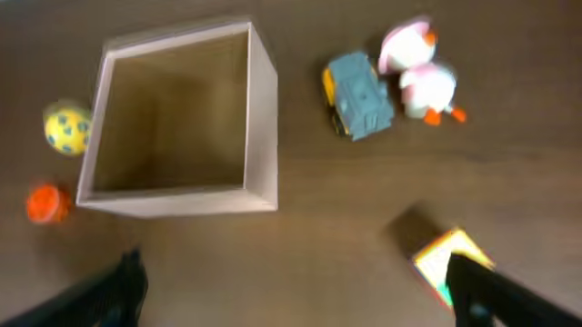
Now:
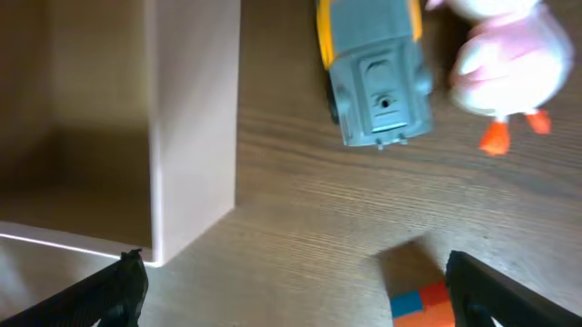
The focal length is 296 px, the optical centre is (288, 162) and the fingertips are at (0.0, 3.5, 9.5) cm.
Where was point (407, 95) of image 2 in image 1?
[375, 93]
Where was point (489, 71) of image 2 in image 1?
[415, 84]
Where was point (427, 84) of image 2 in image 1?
[385, 90]
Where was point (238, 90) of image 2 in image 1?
[277, 127]
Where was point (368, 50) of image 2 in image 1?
[351, 76]
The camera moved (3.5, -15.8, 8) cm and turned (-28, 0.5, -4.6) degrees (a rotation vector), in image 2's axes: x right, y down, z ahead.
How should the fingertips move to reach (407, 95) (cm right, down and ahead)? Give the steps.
In image 1: (375, 93)
Lens distortion: small
Corrected for the turn = (375, 93) rotated by (28, -0.5, 4.6) degrees = (410, -85)
Shift in y = -85 - 95 = -180 px
Pixels from centre = -85 - 162 = -247 px
Depth = (focal length × move down - pixels from centre × move ahead) / shift = (296 × (-15.8) - (-247) × 8) / (-180) = (-4676.8 - (-1976)) / (-180) = -2700.8 / (-180) = 15.0 cm
Right of the camera = (x - centre x) × depth / focal length = (407 - 288) × 15.0 / 296 = 6.0 cm
Down from the camera = (y - centre y) × depth / focal length = (95 - 162) × 15.0 / 296 = -3.4 cm
Offset = (right, down, depth) - fingertips = (6.0, -3.4, 15.0) - (0.0, 3.5, 9.5) = (6.0, -6.9, 5.5) cm
Between the fingers? no
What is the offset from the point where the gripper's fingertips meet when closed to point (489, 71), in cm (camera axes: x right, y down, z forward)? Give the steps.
In image 1: (415, 84)
Lens distortion: small
Corrected for the turn = (415, 84) rotated by (28, -0.5, 4.6) degrees = (464, -95)
Shift in y = -95 - 71 = -166 px
Pixels from centre = -95 - 162 = -257 px
Depth = (focal length × move down - pixels from centre × move ahead) / shift = (296 × (-15.8) - (-257) × 8) / (-166) = (-4676.8 - (-2056)) / (-166) = -2620.8 / (-166) = 15.8 cm
Right of the camera ≈ 10.9 cm
Down from the camera ≈ -4.9 cm
Offset = (right, down, depth) - fingertips = (10.9, -4.9, 15.8) - (0.0, 3.5, 9.5) = (10.9, -8.4, 6.3) cm
Between the fingers? no
